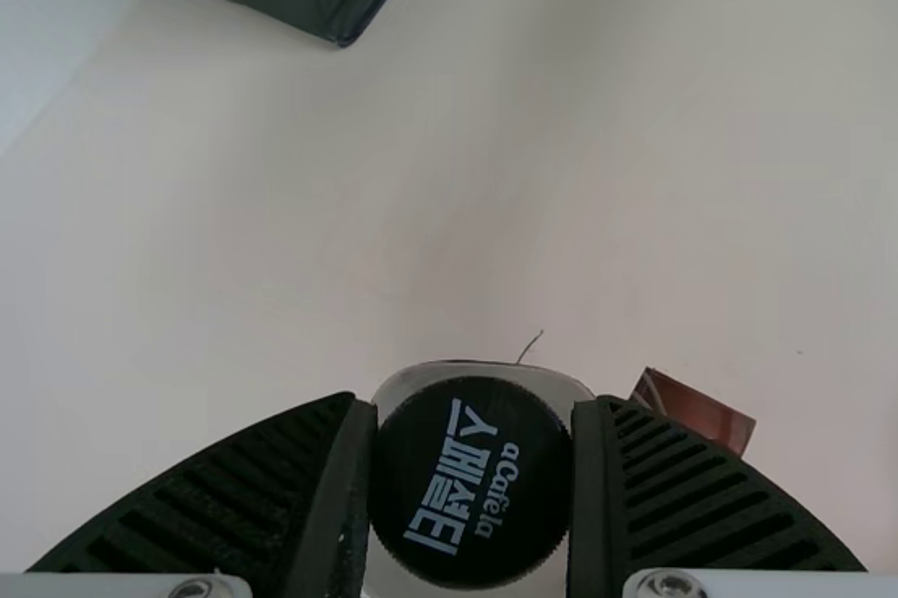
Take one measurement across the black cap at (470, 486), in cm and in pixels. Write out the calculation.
Actual size ≈ 3.6 cm
Endpoints: (467, 588), (474, 379)
Size in pixels = sqrt((474 - 467)^2 + (588 - 379)^2) = 209 px
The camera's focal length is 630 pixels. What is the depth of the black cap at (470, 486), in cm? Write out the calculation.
Distance = focal length * actual size / size in pixels = 630 * 3.6 / 209 = 10.9 cm
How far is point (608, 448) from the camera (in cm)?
10.5
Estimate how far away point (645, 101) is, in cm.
36.1
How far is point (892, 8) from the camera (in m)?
0.378
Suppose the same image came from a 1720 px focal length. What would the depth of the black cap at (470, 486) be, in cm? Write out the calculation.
Distance = focal length * actual size / size in pixels = 1720 * 3.6 / 209 = 29.6 cm
